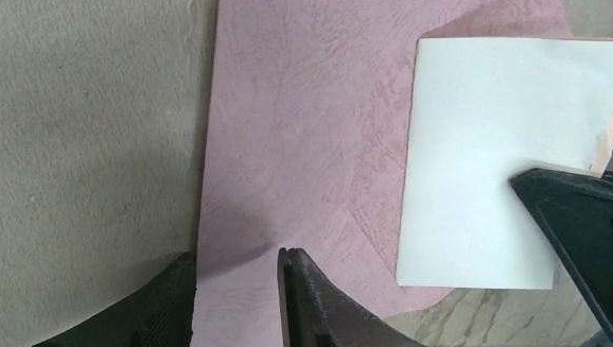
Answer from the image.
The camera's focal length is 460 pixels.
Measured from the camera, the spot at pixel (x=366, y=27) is 15.4 cm away.
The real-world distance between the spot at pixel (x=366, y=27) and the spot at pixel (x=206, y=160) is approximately 6.9 cm.
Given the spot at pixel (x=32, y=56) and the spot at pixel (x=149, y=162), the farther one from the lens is the spot at pixel (x=149, y=162).
